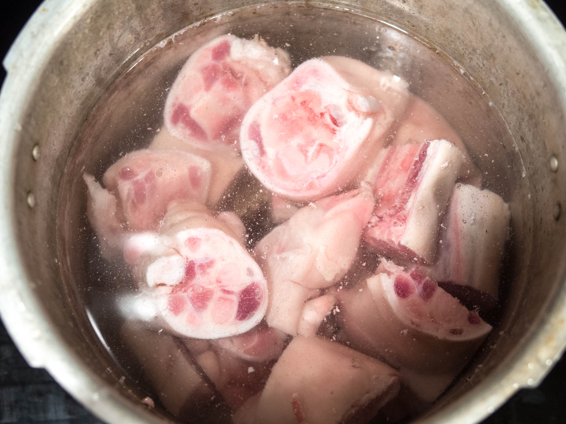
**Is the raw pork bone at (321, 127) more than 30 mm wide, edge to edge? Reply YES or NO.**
YES

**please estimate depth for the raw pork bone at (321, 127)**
291 mm

